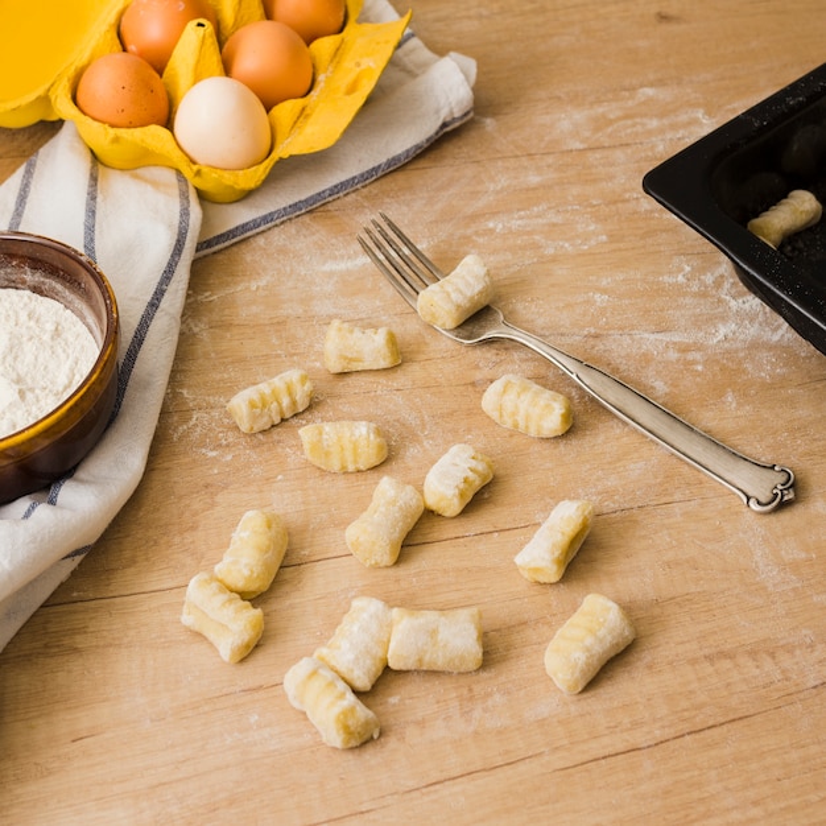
Judging by the image, how wide do you think the brown egg near x=123, y=91 is (mm)? Reply in plain English. Best guess: 39 millimetres.
Let's figure out how wide the white egg near x=222, y=124 is. Give it in mm. Reply in plain English. 43 millimetres
Give an estimate of the overall length of the metal fork. Give it in mm. Reply in plain English. Roughly 196 millimetres at its longest.
